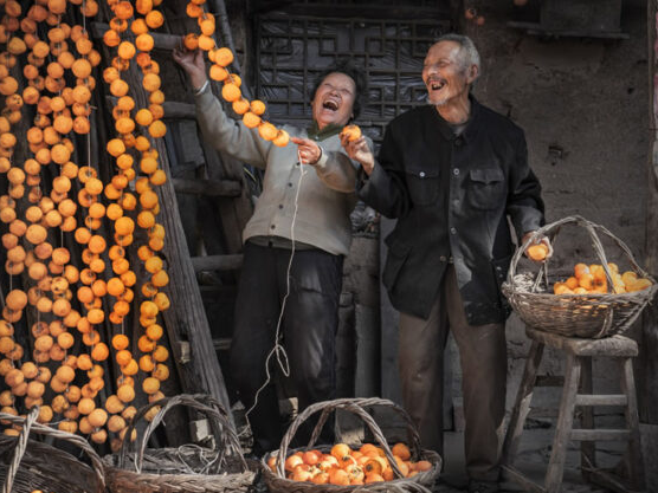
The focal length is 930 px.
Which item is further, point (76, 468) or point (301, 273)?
point (301, 273)

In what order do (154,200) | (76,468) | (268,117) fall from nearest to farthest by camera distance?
(76,468) < (154,200) < (268,117)

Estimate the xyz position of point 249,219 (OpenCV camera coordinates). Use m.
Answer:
(-0.39, -0.13, 4.56)

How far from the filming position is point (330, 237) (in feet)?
13.3

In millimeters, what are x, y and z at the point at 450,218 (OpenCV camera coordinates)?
(518, -121, 3947)

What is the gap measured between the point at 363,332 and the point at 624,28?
2309 millimetres

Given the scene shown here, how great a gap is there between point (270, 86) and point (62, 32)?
6.38 feet

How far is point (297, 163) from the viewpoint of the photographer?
13.4 ft

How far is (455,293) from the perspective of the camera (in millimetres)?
3967

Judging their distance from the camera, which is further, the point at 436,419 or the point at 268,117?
the point at 268,117

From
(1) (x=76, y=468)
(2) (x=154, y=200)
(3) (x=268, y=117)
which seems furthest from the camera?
(3) (x=268, y=117)

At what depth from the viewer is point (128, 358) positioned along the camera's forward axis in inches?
147

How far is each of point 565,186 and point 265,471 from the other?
294 centimetres

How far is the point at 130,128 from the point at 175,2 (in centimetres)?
104

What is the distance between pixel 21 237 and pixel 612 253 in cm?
334

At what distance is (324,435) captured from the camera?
4.24 meters

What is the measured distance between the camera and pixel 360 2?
17.9 ft

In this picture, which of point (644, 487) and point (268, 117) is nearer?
point (644, 487)

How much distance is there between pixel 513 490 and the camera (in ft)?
12.9

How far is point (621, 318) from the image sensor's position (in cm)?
355

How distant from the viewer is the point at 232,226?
4643 millimetres

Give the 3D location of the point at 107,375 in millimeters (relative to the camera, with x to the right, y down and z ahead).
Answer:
(-950, 553, 4002)

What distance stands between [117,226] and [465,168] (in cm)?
147
